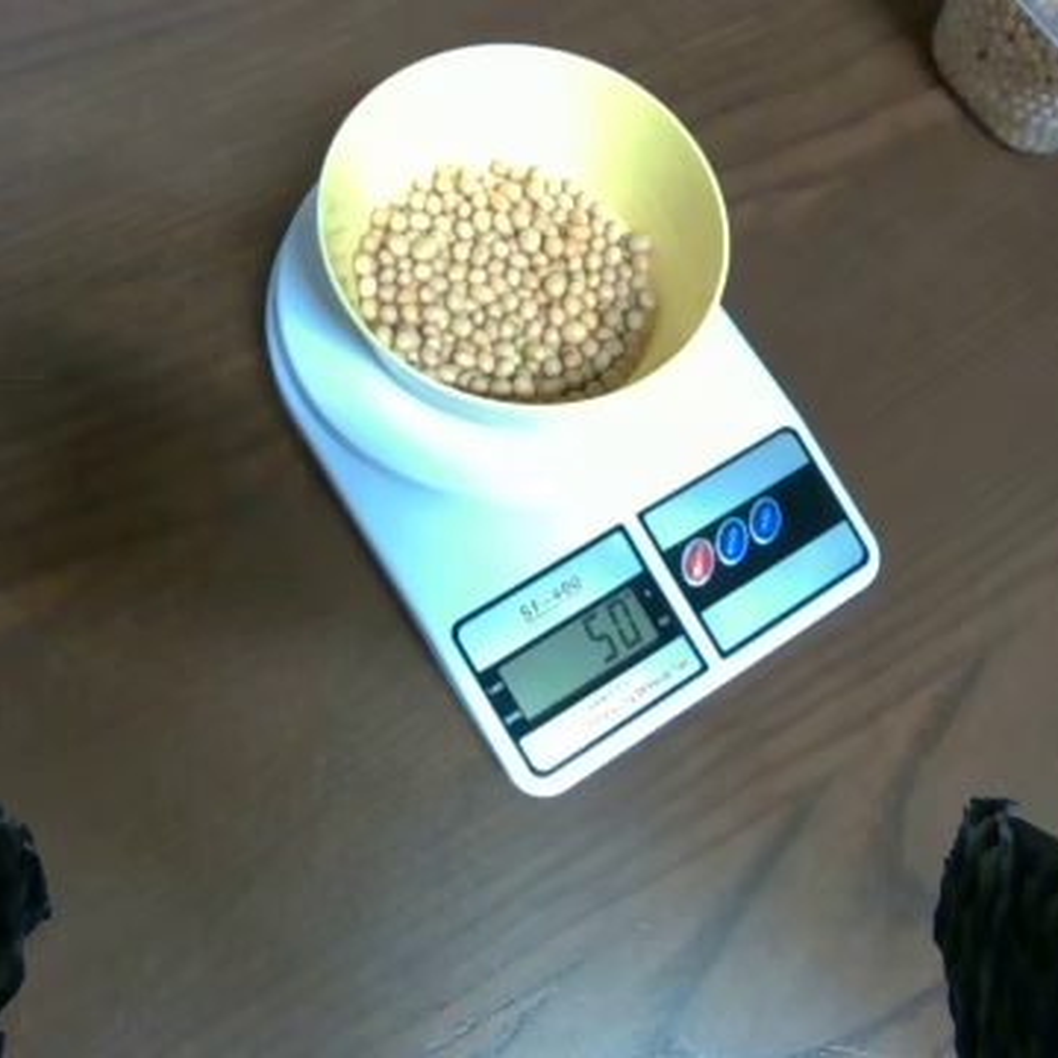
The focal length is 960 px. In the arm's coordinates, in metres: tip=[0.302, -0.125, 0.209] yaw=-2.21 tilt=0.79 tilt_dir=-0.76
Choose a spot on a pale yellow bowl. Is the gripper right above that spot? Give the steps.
Pale yellow bowl: pixel (486, 104)
Spot straight below the gripper: (410, 859)
Gap right in the picture ≈ 0.013 m
Gap up in the picture ≈ 0.225 m
Picture right, in the arm's axes = (cos(yaw), sin(yaw)) = (cos(-2.21), sin(-2.21)) = (-0.597, -0.803)
Picture up, in the arm's axes = (-sin(yaw), cos(yaw)) = (0.803, -0.597)
Move = gap right × picture right + gap up × picture up = 0.013 × (-0.597, -0.803) + 0.225 × (0.803, -0.597) = (0.173, -0.145) m
Goal = tip + move = (0.302, -0.125) + (0.173, -0.145) = (0.475, -0.270) m
Distance to move = √(0.173² + (-0.145)²) = 0.226 m
Lined up (within 0.02 m)? 0.226 ≥ 0.02, so no
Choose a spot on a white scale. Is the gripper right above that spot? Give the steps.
White scale: pixel (612, 545)
Spot straight below the gripper: (410, 859)
Gap right in the picture ≈ 0.062 m
Gap up in the picture ≈ 0.098 m
Picture right, in the arm's axes = (cos(yaw), sin(yaw)) = (cos(-2.21), sin(-2.21)) = (-0.597, -0.803)
Picture up, in the arm's axes = (-sin(yaw), cos(yaw)) = (0.803, -0.597)
Move = gap right × picture right + gap up × picture up = 0.062 × (-0.597, -0.803) + 0.098 × (0.803, -0.597) = (0.042, -0.108) m
Goal = tip + move = (0.302, -0.125) + (0.042, -0.108) = (0.344, -0.233) m
Distance to move = √(0.042² + (-0.108)²) = 0.116 m
Lined up (within 0.02 m)? 0.116 ≥ 0.02, so no
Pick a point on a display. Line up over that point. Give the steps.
Display: pixel (612, 630)
Spot straight below the gripper: (410, 859)
Gap right in the picture ≈ 0.062 m
Gap up in the picture ≈ 0.071 m
Picture right, in the arm's axes = (cos(yaw), sin(yaw)) = (cos(-2.21), sin(-2.21)) = (-0.597, -0.803)
Picture up, in the arm's axes = (-sin(yaw), cos(yaw)) = (0.803, -0.597)
Move = gap right × picture right + gap up × picture up = 0.062 × (-0.597, -0.803) + 0.071 × (0.803, -0.597) = (0.020, -0.092) m
Goal = tip + move = (0.302, -0.125) + (0.020, -0.092) = (0.322, -0.217) m
Distance to move = √(0.020² + (-0.092)²) = 0.094 m
Lined up before moving (within 0.02 m)? 0.094 ≥ 0.02, so no
